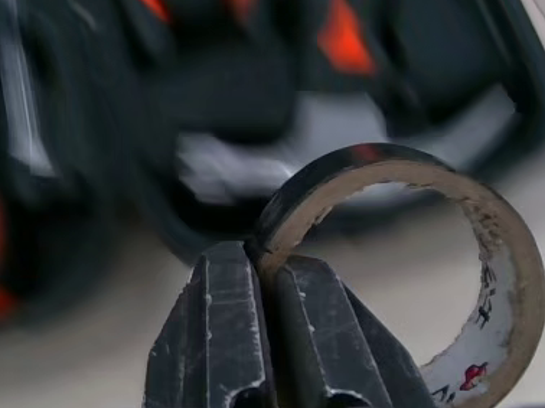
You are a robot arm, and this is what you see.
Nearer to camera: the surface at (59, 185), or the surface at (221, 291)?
surface at (221, 291)
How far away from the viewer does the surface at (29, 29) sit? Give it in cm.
20.5
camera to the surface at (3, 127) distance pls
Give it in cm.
18.9
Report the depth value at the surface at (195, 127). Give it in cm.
18.9
